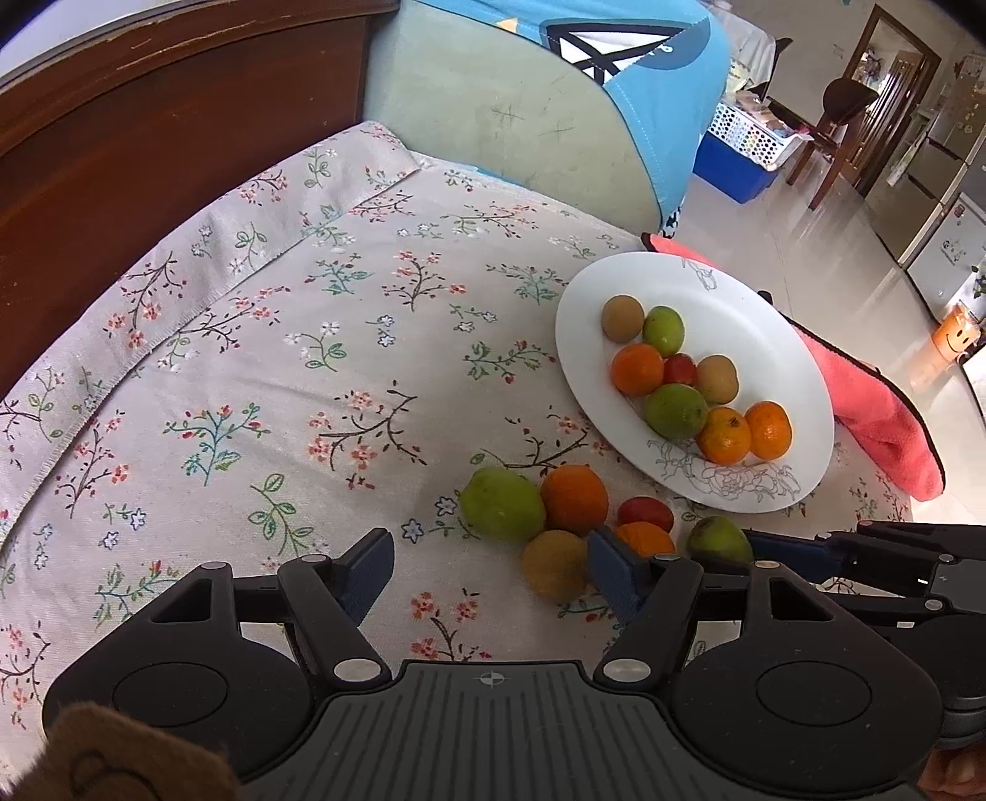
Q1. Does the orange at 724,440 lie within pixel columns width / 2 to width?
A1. yes

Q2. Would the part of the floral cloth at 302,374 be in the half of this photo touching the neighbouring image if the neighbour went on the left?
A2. yes

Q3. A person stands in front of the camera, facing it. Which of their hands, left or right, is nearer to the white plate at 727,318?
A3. left

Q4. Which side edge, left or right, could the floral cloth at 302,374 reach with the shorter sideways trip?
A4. left

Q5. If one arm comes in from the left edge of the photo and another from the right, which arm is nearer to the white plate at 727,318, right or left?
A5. right

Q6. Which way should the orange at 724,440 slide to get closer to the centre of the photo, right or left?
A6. left

